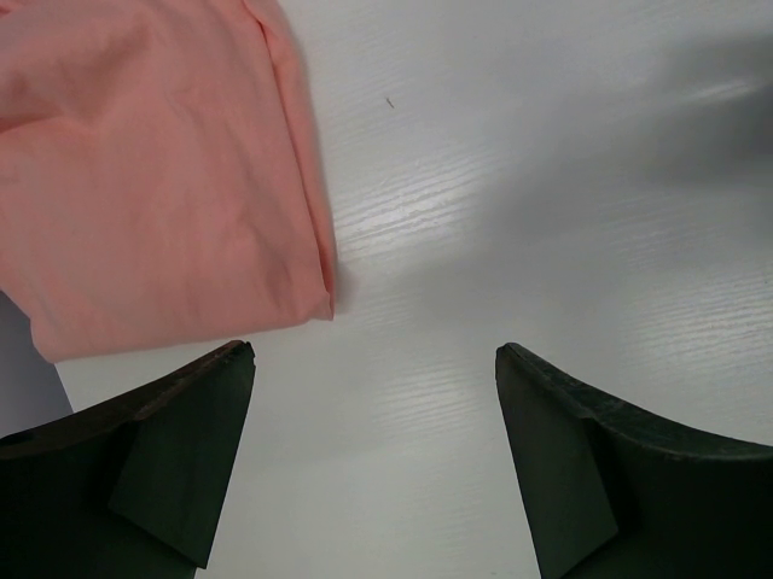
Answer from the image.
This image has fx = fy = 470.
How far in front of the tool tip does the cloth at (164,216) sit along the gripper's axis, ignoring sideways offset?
11.2 cm
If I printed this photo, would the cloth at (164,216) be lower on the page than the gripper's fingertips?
no
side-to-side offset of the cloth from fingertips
left: 11.5 cm
